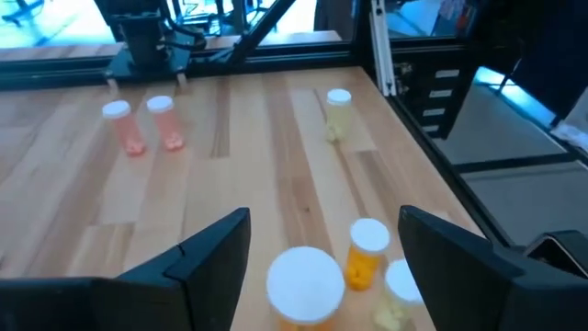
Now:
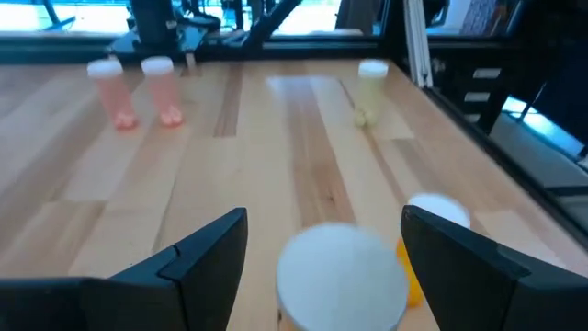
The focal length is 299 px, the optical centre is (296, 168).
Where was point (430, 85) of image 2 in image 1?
[394, 94]
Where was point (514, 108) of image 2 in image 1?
[493, 80]
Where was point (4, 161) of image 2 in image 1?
[43, 191]
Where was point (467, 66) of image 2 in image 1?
[429, 68]
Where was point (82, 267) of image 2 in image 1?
hidden
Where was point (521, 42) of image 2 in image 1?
[477, 44]
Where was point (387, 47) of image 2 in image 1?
[357, 54]
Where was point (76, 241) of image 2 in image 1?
[119, 256]
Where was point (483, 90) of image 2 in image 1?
[445, 88]
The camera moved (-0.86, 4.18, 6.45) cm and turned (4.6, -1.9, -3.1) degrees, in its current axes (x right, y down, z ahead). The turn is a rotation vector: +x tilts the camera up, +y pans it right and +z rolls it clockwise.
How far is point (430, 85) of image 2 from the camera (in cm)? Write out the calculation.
Same point in image 1: (394, 94)
Lens distortion: small
Corrected for the turn = (394, 94) rotated by (-4.6, 1.9, 3.1) degrees = (407, 124)
Parallax in y = 124 - 85 = 39 px
Pixels from centre = 124 - 168 = -44 px
Depth = (focal length × move down - pixels from centre × move ahead) / parallax = (299 × 4.18 - (-44) × 6.45) / 39 = (1249.82 - (-283.8)) / 39 = 1533.62 / 39 = 39.3 cm
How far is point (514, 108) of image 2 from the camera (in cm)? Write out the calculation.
Same point in image 1: (493, 80)
Lens distortion: small
Corrected for the turn = (493, 80) rotated by (-4.6, 1.9, 3.1) degrees = (508, 115)
Parallax in y = 115 - 108 = 7 px, too small to triangulate
Estimated depth ≈ 230.1 cm
